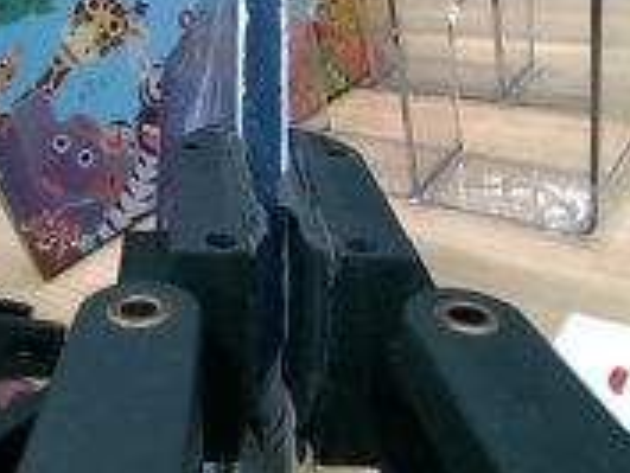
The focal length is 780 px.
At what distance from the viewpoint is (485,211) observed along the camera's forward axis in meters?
0.367

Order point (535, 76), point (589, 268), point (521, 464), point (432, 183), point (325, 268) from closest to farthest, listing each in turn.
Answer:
point (521, 464) < point (325, 268) < point (589, 268) < point (432, 183) < point (535, 76)

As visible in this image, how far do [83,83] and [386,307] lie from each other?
31.6cm

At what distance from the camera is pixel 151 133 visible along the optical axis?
39.6cm

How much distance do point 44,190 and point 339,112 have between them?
188 millimetres

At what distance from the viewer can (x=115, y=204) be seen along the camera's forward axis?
1.291 feet

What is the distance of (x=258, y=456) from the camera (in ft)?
0.305

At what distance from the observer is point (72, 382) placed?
2.38 inches

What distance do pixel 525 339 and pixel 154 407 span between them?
0.034 m

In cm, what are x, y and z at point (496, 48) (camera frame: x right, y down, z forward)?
(10.0, -10.7, 44.7)

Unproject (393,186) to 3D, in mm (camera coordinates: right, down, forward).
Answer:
(37, -25, 394)

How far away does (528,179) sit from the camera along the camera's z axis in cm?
38.1

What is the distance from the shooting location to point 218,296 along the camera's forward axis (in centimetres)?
7.9

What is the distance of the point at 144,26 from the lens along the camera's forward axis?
37.7cm

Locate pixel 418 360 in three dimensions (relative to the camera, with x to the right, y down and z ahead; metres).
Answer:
(0.009, 0.011, 0.073)

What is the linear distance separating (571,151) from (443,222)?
0.079 metres

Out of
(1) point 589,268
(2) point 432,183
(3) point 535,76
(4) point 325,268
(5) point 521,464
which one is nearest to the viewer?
(5) point 521,464

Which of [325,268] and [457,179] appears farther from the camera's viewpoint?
[457,179]

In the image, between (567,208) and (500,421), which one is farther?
(567,208)

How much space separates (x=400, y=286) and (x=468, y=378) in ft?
0.053

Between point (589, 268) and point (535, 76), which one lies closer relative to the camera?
point (589, 268)

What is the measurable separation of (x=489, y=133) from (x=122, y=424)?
385mm

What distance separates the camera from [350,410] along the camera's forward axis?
86 millimetres
